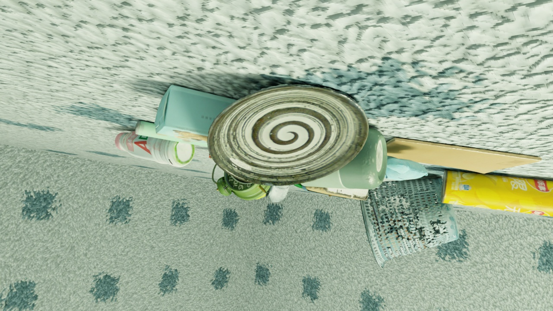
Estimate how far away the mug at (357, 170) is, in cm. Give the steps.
Endpoints: (307, 186), (377, 130)
Physical size ≈ 12.4 cm
Size in the image = √((377 - 307)² + (186 - 130)²) = 90 px
Focal length ≈ 400 px
Depth = focal length · physical size / size in the image = 400 · 12.4 / 90 = 55.1 cm
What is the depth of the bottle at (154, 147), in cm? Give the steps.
Endpoints: (114, 139), (193, 157)
Physical size ≈ 16.7 cm
Size in the image = √((193 - 114)² + (157 - 139)²) = 81 px
Depth = focal length · physical size / size in the image = 400 · 16.7 / 81 = 82.5 cm
